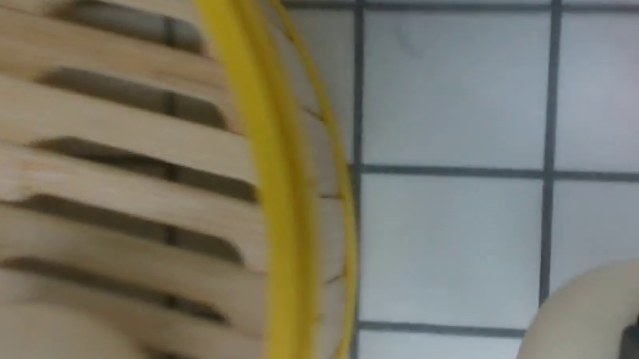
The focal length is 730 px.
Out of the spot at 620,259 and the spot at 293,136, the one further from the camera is the spot at 620,259.
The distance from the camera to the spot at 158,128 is 170 millimeters.
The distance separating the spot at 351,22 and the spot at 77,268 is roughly 93 millimeters.
